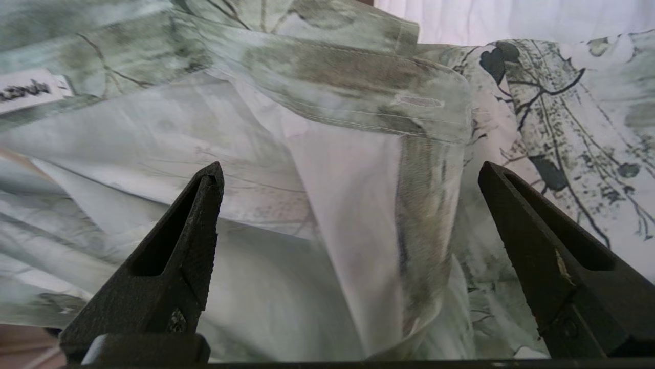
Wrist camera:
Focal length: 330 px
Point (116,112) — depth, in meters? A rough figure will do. ~0.17 meters
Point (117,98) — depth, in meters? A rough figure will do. ~0.18 meters
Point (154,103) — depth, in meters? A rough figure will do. ~0.17 meters
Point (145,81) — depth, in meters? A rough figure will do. ~0.17 meters
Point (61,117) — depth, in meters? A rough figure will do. ~0.17 meters
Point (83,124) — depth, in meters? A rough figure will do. ~0.17 meters
